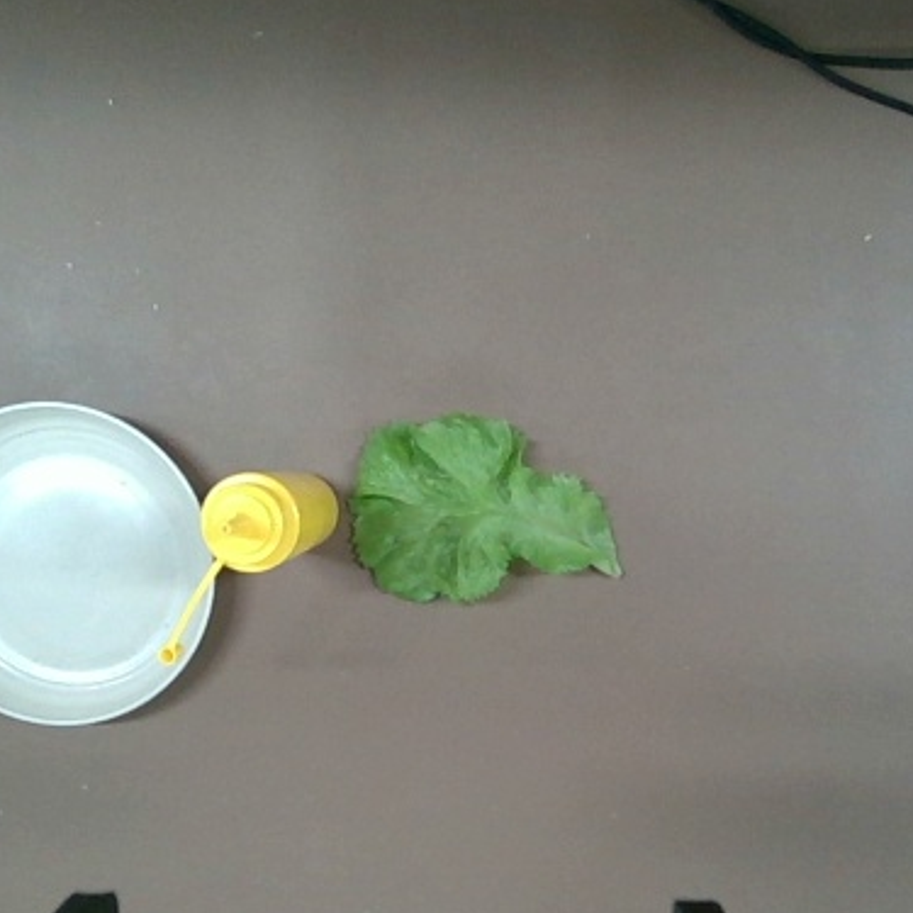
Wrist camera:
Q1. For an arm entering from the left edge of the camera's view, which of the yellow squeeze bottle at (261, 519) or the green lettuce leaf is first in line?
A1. the yellow squeeze bottle

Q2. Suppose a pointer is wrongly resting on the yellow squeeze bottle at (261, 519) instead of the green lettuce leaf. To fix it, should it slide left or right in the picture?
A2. right

